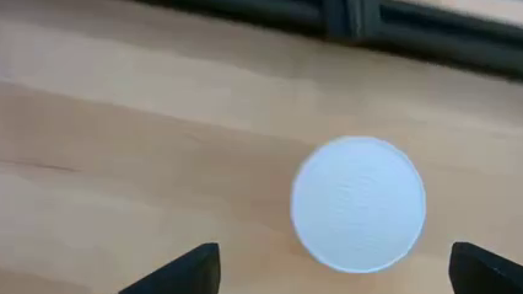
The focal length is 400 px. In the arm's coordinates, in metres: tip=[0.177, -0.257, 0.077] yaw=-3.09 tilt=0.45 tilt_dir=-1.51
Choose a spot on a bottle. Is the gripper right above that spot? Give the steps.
Bottle: at (357, 204)
Spot straight below the gripper: (334, 259)
Offset right in the image ~ 0.009 m
Offset up in the image ~ 0.019 m
Image right, in the arm's axes = (cos(yaw), sin(yaw)) = (cos(-3.09), sin(-3.09)) = (-0.999, -0.052)
Image up, in the arm's axes = (-sin(yaw), cos(yaw)) = (0.052, -0.999)
Move = offset right * image right + offset up * image up = 0.009 * (-0.999, -0.052) + 0.019 * (0.052, -0.999) = (-0.008, -0.019) m
Goal = tip + move = (0.177, -0.257) + (-0.008, -0.019) = (0.169, -0.276) m
Distance to move = sqrt((-0.008)**2 + (-0.019)**2) = 0.021 m
Lined up (within 0.02 m)? 0.021 >= 0.02, so no
